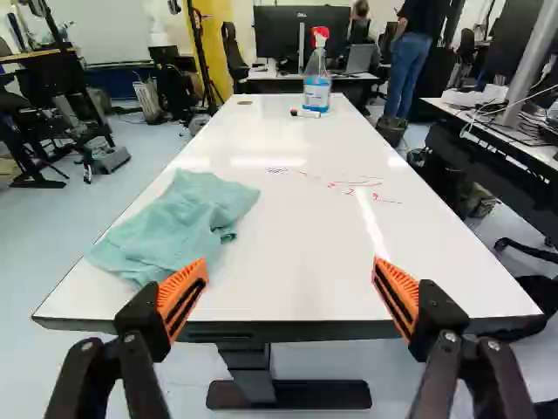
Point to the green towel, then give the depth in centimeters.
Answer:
(185, 223), 30.5 centimeters

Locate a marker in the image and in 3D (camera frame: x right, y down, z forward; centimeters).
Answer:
(305, 114), at (6.9, -40.6, 81.5)

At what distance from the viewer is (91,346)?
3.91 inches

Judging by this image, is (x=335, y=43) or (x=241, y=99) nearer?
(x=241, y=99)

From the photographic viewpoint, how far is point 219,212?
1.009 ft

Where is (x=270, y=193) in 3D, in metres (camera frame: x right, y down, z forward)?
(-0.034, -0.049, 0.413)

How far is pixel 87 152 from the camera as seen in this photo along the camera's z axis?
1.84m

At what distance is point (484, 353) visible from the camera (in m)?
0.10

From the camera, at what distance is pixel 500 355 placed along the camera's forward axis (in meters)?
0.09

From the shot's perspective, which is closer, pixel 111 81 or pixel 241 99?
pixel 241 99

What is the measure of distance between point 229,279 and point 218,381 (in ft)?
2.51

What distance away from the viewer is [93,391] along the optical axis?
9.1 centimetres

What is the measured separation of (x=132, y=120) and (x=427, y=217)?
15.056ft

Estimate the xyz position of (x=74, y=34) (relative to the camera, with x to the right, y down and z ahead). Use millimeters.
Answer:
(-3783, -3252, 3425)

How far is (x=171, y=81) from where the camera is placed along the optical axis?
2960mm

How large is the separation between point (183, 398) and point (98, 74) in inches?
224.39

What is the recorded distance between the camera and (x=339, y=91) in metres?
2.07

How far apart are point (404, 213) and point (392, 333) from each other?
0.21 meters

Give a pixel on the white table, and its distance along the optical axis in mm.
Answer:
(288,227), 335 mm

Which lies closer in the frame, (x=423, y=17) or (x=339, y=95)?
(x=339, y=95)
